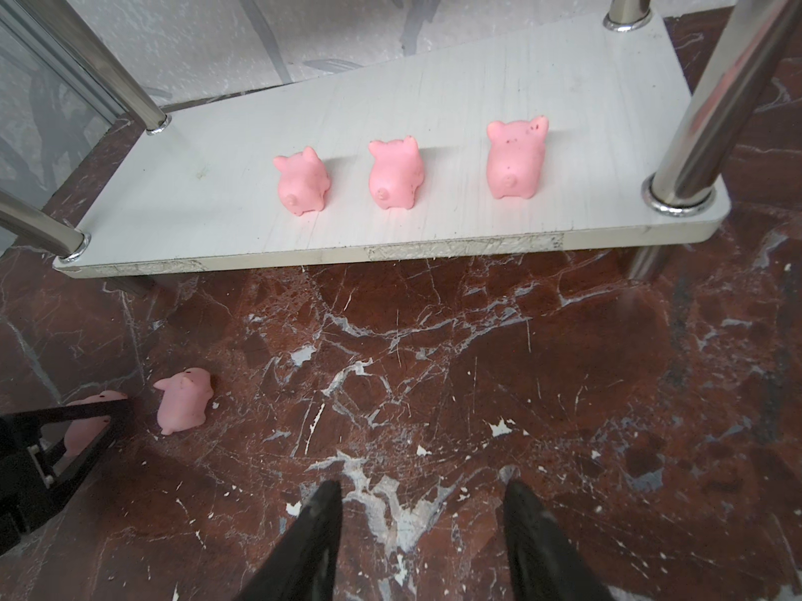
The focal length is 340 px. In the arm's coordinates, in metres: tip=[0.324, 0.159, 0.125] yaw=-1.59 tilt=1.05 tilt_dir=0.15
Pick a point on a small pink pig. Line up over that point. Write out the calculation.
Small pink pig: pixel (188, 391)
Spot straight below the gripper: (471, 511)
Offset right in the image ≈ -0.200 m
Offset up in the image ≈ 0.075 m
Image right, in the arm's axes = (cos(yaw), sin(yaw)) = (cos(-1.59), sin(-1.59)) = (-0.019, -1.000)
Image up, in the arm's axes = (-sin(yaw), cos(yaw)) = (1.000, -0.019)
Move = offset right × image right + offset up × image up = -0.200 × (-0.019, -1.000) + 0.075 × (1.000, -0.019) = (0.079, 0.199) m
New position = tip + move = (0.324, 0.159) + (0.079, 0.199) = (0.403, 0.358) m
Length of the move = √(0.079² + 0.199²) = 0.214 m
Already lined up (within 0.02 m)? 0.214 ≥ 0.02, so no
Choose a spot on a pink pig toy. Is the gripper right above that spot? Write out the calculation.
Pink pig toy: pixel (516, 159)
Spot straight below the gripper: (471, 511)
Offset right in the image ≈ 0.050 m
Offset up in the image ≈ 0.148 m
Image right, in the arm's axes = (cos(yaw), sin(yaw)) = (cos(-1.59), sin(-1.59)) = (-0.019, -1.000)
Image up, in the arm's axes = (-sin(yaw), cos(yaw)) = (1.000, -0.019)
Move = offset right × image right + offset up × image up = 0.050 × (-0.019, -1.000) + 0.148 × (1.000, -0.019) = (0.147, -0.053) m
New position = tip + move = (0.324, 0.159) + (0.147, -0.053) = (0.471, 0.106) m
Length of the move = √(0.147² + (-0.053)²) = 0.156 m
Lined up (within 0.02 m)? 0.156 ≥ 0.02, so no
